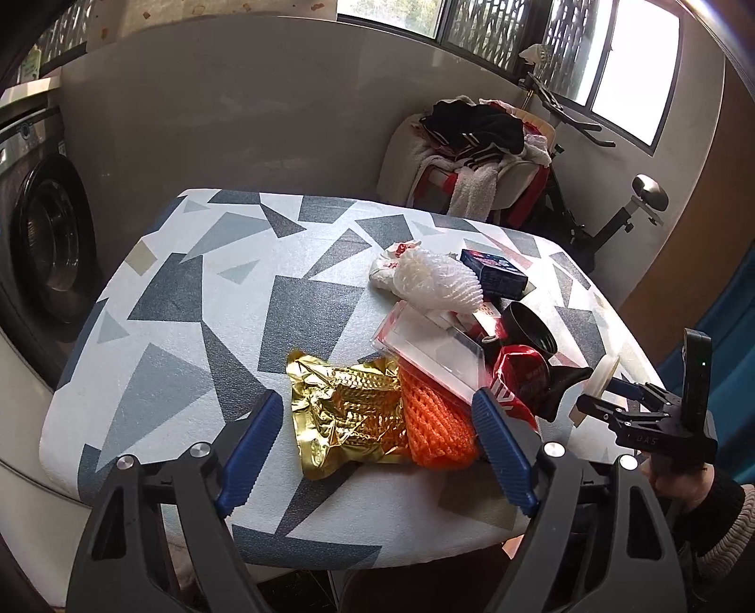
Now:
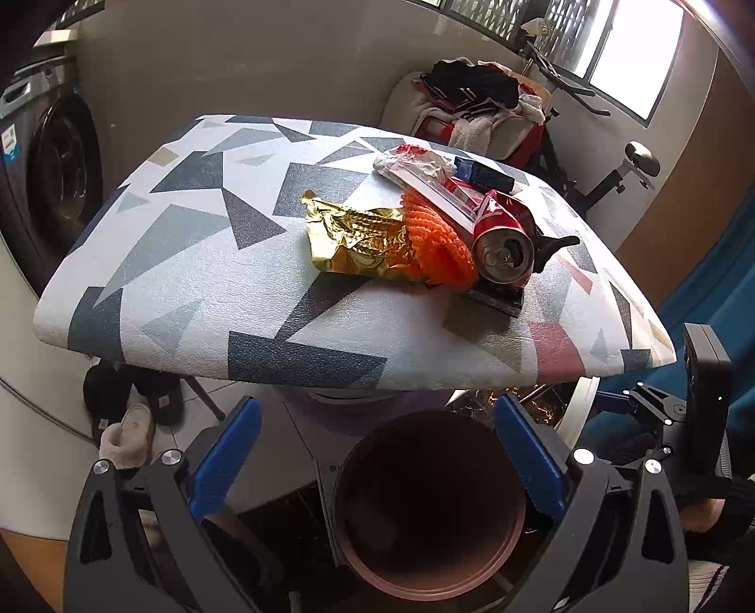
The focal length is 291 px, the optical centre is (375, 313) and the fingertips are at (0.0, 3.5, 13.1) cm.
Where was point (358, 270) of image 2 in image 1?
[351, 457]
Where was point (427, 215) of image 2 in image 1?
[424, 409]
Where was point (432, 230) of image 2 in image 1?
[429, 441]
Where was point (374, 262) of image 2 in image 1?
[368, 450]
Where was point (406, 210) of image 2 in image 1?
[403, 386]
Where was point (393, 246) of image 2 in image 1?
[389, 425]
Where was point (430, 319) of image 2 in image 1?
[425, 499]
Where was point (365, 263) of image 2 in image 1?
[359, 452]
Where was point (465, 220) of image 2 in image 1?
[467, 390]
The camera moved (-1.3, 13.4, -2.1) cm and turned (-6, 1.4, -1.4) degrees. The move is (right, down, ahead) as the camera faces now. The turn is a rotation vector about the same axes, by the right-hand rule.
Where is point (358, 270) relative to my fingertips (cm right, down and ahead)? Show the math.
In image 1: (351, 457)
Lens distortion: too large to triangulate
Estimated depth ≈ 24.9 cm
Right of the camera = (x − centre x) × depth ÷ focal length = (358 − 375) × 24.9 ÷ 291 = -1.5 cm
Down from the camera = (y − centre y) × depth ÷ focal length = (270 − 313) × 24.9 ÷ 291 = -3.7 cm
Offset = (right, down, depth) − fingertips = (-1.5, -3.7, 24.9) − (0.0, 3.5, 13.1) = (-1.5, -7.2, 11.8) cm
Is that point where the fingertips would close? no
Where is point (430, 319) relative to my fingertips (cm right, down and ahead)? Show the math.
In image 1: (425, 499)
Lens distortion: too large to triangulate
Estimated depth ≈ 25.0 cm
Right of the camera = (x − centre x) × depth ÷ focal length = (430 − 375) × 25.0 ÷ 291 = 4.7 cm
Down from the camera = (y − centre y) × depth ÷ focal length = (319 − 313) × 25.0 ÷ 291 = 0.5 cm
Offset = (right, down, depth) − fingertips = (4.7, 0.5, 25.0) − (0.0, 3.5, 13.1) = (4.7, -3.0, 11.9) cm
Is that point where the fingertips would close? no
